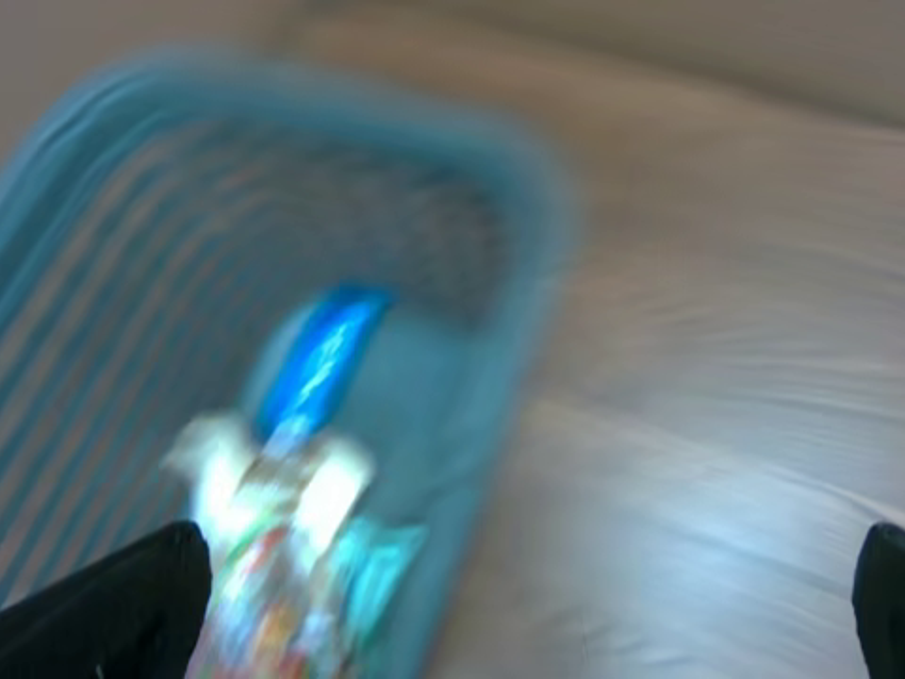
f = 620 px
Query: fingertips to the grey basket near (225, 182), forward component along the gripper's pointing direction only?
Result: 33.2 cm
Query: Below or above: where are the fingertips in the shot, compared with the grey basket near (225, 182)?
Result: below
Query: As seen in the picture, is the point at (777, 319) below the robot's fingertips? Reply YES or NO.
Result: NO
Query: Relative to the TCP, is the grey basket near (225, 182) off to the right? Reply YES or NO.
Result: NO
